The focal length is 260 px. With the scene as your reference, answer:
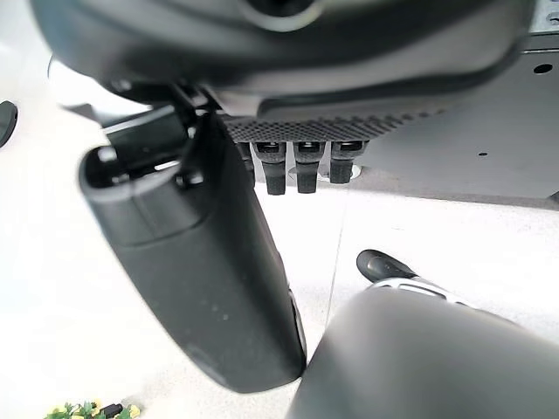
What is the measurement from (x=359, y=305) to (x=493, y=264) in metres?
0.526

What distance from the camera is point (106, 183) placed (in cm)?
5.3

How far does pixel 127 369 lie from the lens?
2.368 feet

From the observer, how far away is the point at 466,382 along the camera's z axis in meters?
0.098

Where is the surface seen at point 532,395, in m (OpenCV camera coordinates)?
(0.099, 0.070, 0.099)

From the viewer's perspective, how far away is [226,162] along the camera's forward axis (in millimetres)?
61

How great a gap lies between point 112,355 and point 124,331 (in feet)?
0.251

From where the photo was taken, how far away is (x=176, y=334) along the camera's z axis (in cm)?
6.9

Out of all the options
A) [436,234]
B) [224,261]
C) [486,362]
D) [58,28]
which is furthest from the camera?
[436,234]

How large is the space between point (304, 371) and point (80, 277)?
102.5 centimetres

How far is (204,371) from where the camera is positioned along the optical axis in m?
0.077

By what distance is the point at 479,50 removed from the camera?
43 mm

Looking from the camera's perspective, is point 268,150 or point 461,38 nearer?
point 461,38

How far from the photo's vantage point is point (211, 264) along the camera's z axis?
6.1cm

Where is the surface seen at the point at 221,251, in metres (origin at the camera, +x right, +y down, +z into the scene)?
(-0.013, 0.008, 0.061)

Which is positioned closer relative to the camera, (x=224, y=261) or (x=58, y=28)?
(x=58, y=28)

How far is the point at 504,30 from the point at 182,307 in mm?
83

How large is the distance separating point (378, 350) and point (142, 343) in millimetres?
797

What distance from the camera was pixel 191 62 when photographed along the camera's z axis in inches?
1.73

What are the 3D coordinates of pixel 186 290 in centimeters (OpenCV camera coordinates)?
(-2.2, 1.7, 6.3)

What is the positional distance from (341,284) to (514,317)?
31.5 cm

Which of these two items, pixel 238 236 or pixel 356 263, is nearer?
pixel 238 236

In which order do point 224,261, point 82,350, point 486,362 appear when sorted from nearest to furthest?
1. point 224,261
2. point 486,362
3. point 82,350
